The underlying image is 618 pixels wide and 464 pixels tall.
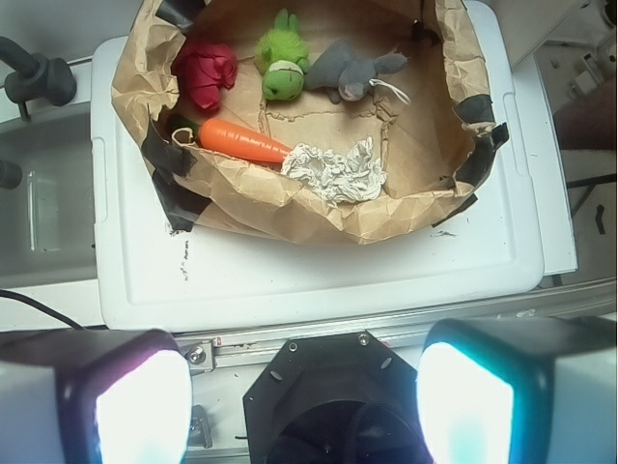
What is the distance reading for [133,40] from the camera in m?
0.22

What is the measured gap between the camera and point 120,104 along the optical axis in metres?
0.22

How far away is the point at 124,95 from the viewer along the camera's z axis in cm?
22.1

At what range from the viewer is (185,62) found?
29.8 cm

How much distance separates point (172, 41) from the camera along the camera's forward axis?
0.759 ft

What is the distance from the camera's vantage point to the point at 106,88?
35.3 centimetres

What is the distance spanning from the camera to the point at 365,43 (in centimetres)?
32.6

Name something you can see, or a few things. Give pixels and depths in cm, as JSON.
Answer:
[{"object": "gray animal", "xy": [350, 70], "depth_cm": 29.5}]

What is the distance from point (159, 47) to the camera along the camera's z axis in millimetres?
227
